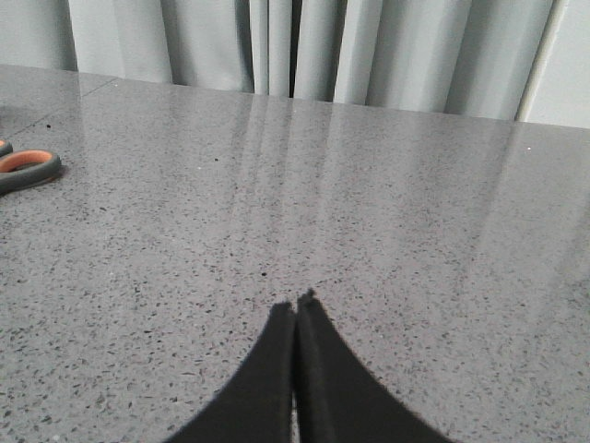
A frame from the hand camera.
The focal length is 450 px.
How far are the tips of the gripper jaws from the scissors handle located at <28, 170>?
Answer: 0.290 m
